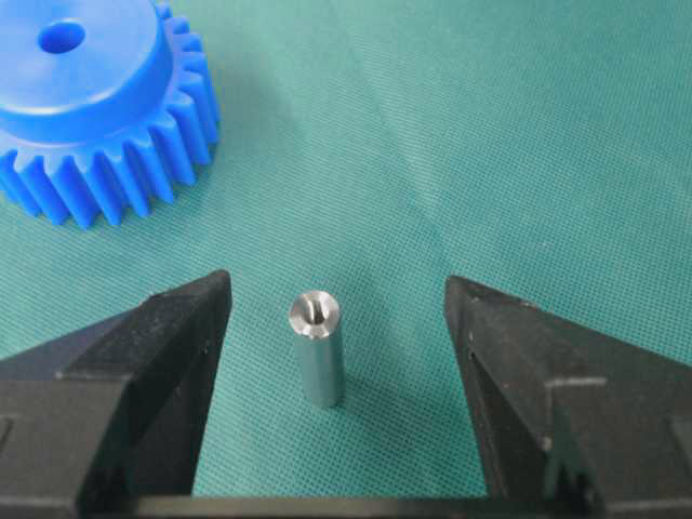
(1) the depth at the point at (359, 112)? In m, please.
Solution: 0.249 m
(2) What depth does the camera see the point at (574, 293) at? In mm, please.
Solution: 210 mm
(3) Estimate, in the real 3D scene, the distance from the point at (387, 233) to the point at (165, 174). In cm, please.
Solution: 7.3 cm
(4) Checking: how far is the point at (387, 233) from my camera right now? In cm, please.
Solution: 22.3 cm
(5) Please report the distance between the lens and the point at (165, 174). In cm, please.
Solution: 22.3 cm
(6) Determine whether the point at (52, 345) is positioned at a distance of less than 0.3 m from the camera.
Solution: yes
